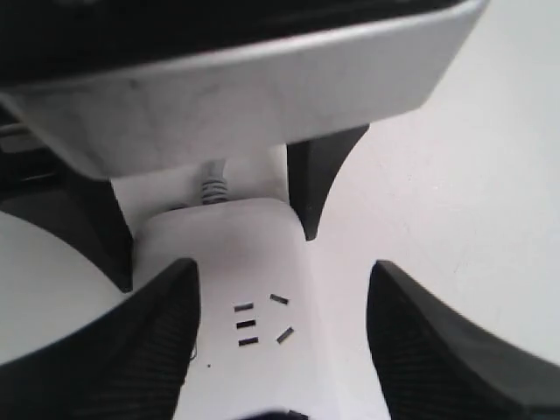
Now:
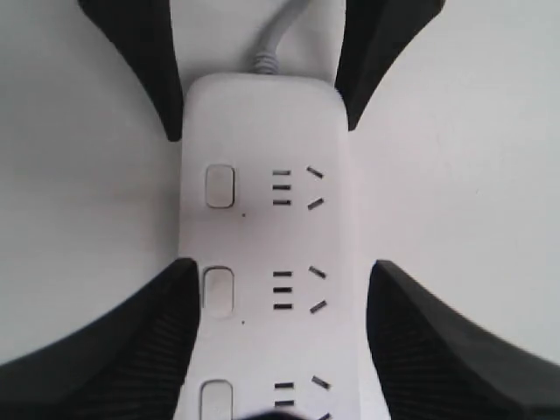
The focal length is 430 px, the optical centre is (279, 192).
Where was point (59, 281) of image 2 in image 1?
out of view
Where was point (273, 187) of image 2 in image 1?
[238, 322]
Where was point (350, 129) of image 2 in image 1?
[308, 239]
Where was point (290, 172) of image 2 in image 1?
[253, 301]
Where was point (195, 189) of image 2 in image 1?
hidden
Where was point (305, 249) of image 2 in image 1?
[282, 385]
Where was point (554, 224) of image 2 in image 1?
[541, 292]
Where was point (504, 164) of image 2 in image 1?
[476, 238]
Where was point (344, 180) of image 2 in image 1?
[312, 298]
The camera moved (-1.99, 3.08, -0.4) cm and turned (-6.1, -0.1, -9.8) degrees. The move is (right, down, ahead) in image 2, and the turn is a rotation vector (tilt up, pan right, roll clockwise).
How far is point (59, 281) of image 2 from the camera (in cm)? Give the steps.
In image 1: out of view, so can't triangulate
Depth: about 18.4 cm
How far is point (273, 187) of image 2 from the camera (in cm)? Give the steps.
In image 1: (238, 322)
Lens distortion: small
Without the rotation = (238, 322) rotated by (6.1, 0.1, 9.8) degrees = (223, 265)
Parallax in y = 265 - 187 = 78 px
Pixels from centre = 265 - 192 = 73 px
Depth = (focal length * move down - pixels from centre * move ahead) / parallax = (430 * 3.08 - 73 * (-0.4)) / 78 = (1324.4 - (-29.2)) / 78 = 1353.6 / 78 = 17.4 cm
